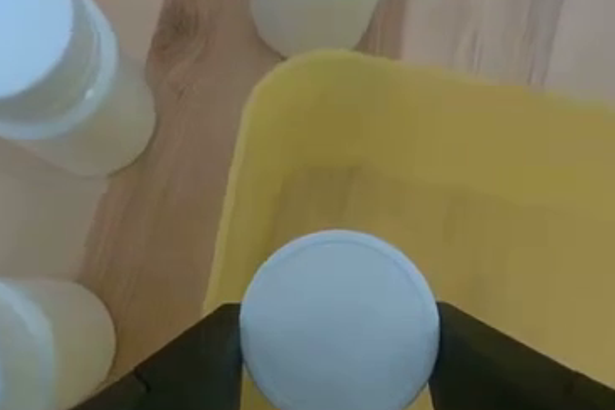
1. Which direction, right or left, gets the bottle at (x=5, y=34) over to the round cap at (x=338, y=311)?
Right.
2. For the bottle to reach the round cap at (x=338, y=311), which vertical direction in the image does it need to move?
Down.
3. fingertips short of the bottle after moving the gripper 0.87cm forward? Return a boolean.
True
